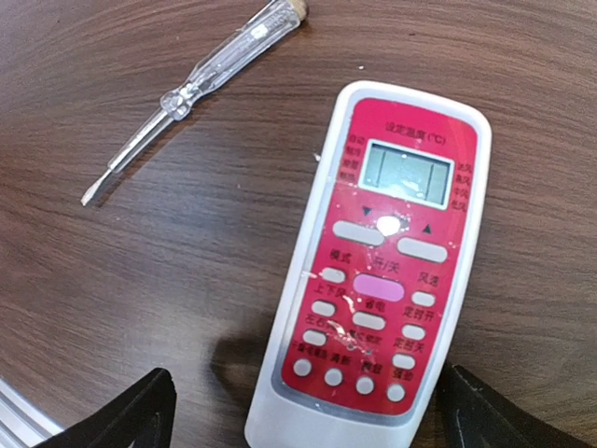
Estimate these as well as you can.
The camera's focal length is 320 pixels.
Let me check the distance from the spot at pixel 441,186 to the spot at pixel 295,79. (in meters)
~0.071m

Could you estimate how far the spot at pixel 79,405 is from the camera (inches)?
That's 4.5in.

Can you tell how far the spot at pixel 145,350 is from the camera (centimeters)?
Somewhere near 11.3cm.

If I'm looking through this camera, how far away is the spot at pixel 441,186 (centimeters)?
8.9cm or so.

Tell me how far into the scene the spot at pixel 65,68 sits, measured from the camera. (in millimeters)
Close to 147mm.

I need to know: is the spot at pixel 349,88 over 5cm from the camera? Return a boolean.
True

